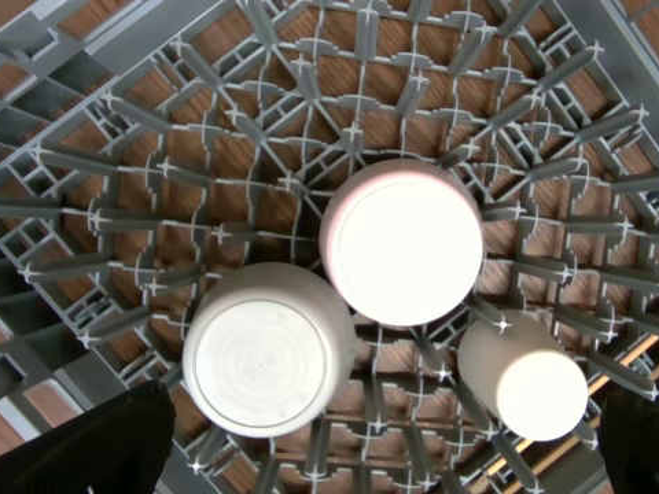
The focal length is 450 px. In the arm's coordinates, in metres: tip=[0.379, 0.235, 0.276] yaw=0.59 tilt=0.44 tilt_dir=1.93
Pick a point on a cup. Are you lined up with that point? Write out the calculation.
Cup: pixel (525, 378)
Spot straight below the gripper: (356, 293)
Gap right in the image ≈ 0.103 m
Gap up in the image ≈ -0.050 m
Image right, in the arm's axes = (cos(yaw), sin(yaw)) = (cos(0.59), sin(0.59)) = (0.831, 0.556)
Image up, in the arm's axes = (-sin(yaw), cos(yaw)) = (-0.556, 0.831)
Move = gap right * image right + gap up * image up = 0.103 * (0.831, 0.556) + (-0.050) * (-0.556, 0.831) = (0.113, 0.016) m
Goal = tip + move = (0.379, 0.235) + (0.113, 0.016) = (0.492, 0.251) m
Length of the move = sqrt(0.113^2 + 0.016^2) = 0.114 m
Lined up (within 0.02 m)? 0.114 >= 0.02, so no
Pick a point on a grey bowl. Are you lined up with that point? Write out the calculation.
Grey bowl: pixel (267, 353)
Spot straight below the gripper: (356, 293)
Gap right in the image ≈ -0.055 m
Gap up in the image ≈ -0.038 m
Image right, in the arm's axes = (cos(yaw), sin(yaw)) = (cos(0.59), sin(0.59)) = (0.831, 0.556)
Image up, in the arm's axes = (-sin(yaw), cos(yaw)) = (-0.556, 0.831)
Move = gap right * image right + gap up * image up = -0.055 * (0.831, 0.556) + (-0.038) * (-0.556, 0.831) = (-0.025, -0.062) m
Goal = tip + move = (0.379, 0.235) + (-0.025, -0.062) = (0.354, 0.173) m
Length of the move = sqrt((-0.025)^2 + (-0.062)^2) = 0.067 m
Lined up (within 0.02 m)? 0.067 >= 0.02, so no
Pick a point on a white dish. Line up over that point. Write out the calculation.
White dish: pixel (401, 246)
Spot straight below the gripper: (356, 293)
Gap right in the image ≈ 0.028 m
Gap up in the image ≈ 0.029 m
Image right, in the arm's axes = (cos(yaw), sin(yaw)) = (cos(0.59), sin(0.59)) = (0.831, 0.556)
Image up, in the arm's axes = (-sin(yaw), cos(yaw)) = (-0.556, 0.831)
Move = gap right * image right + gap up * image up = 0.028 * (0.831, 0.556) + 0.029 * (-0.556, 0.831) = (0.007, 0.040) m
Goal = tip + move = (0.379, 0.235) + (0.007, 0.040) = (0.386, 0.275) m
Length of the move = sqrt(0.007^2 + 0.040^2) = 0.041 m
Lined up before moving (within 0.02 m)? 0.041 >= 0.02, so no
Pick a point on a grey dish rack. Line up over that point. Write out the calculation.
Grey dish rack: pixel (72, 151)
Spot straight below the gripper: (356, 293)
Gap right in the image ≈ -0.201 m
Gap up in the image ≈ 0.095 m
Image right, in the arm's axes = (cos(yaw), sin(yaw)) = (cos(0.59), sin(0.59)) = (0.831, 0.556)
Image up, in the arm's axes = (-sin(yaw), cos(yaw)) = (-0.556, 0.831)
Move = gap right * image right + gap up * image up = -0.201 * (0.831, 0.556) + 0.095 * (-0.556, 0.831) = (-0.220, -0.033) m
Goal = tip + move = (0.379, 0.235) + (-0.220, -0.033) = (0.159, 0.202) m
Length of the move = sqrt((-0.220)^2 + (-0.033)^2) = 0.222 m
Lined up before moving (within 0.02 m)? 0.222 >= 0.02, so no
